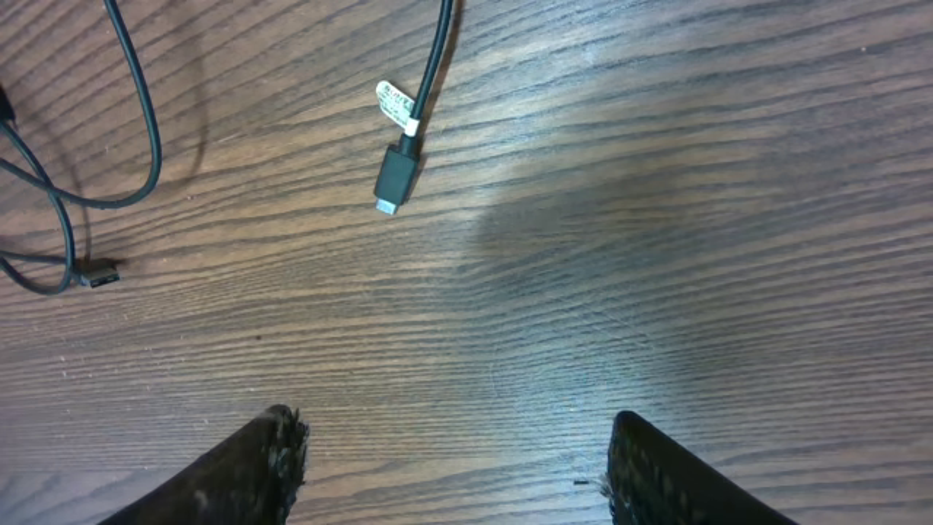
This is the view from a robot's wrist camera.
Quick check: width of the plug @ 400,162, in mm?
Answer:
I'd say 14 mm.
